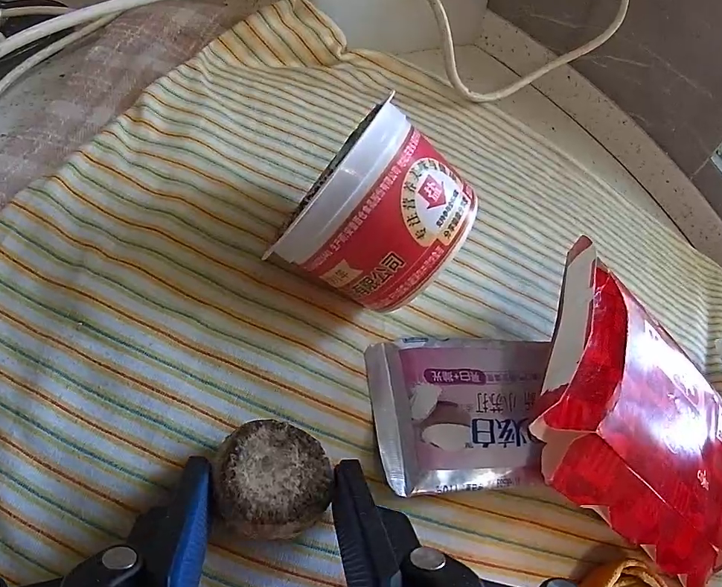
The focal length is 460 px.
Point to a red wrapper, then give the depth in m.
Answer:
(640, 436), 0.128 m

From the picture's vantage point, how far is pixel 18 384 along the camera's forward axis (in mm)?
102

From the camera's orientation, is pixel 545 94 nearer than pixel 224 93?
No

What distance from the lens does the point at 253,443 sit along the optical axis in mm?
107

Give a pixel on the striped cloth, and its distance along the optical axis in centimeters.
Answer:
(90, 348), 11.6 centimeters

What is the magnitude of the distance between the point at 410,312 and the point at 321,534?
0.087m

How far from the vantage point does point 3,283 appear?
11.7 centimetres

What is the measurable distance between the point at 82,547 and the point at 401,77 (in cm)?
29.1

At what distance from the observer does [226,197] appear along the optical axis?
6.57 inches

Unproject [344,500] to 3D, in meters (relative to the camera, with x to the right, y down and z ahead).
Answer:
(-0.002, 0.046, 0.097)

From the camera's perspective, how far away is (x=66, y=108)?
173mm

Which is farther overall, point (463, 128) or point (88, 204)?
point (463, 128)

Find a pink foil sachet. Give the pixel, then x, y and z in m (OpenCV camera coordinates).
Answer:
(455, 424), at (0.030, 0.040, 0.137)

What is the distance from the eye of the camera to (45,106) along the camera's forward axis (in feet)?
0.593

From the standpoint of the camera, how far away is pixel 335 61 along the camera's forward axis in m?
0.258

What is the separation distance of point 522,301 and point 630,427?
8.2 centimetres

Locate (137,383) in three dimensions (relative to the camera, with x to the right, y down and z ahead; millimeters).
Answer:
(-62, 24, 116)

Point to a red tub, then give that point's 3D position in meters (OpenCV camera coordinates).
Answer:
[377, 225], at (0.005, -0.018, 0.123)

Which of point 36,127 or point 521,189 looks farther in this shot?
point 521,189

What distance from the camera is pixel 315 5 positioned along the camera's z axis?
23.4cm

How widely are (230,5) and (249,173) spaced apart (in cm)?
13.9
